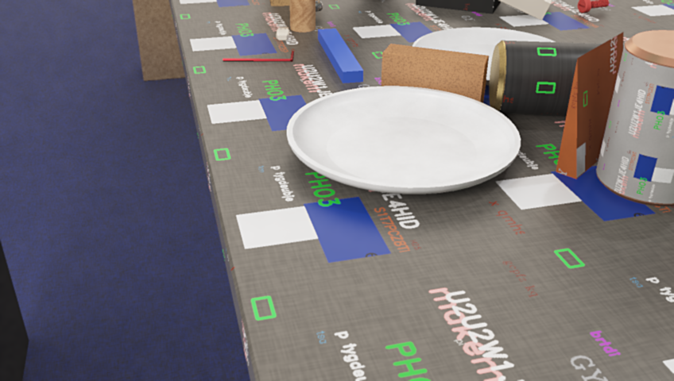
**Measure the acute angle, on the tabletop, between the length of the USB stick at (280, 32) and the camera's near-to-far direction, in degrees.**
2°

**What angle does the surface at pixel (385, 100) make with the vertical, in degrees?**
60°

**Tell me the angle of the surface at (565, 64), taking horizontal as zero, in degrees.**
46°

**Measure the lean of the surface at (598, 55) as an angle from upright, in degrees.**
10°

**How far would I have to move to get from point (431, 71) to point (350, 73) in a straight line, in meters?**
0.096 metres

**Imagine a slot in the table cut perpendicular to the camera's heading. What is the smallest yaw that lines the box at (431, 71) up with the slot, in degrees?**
19°

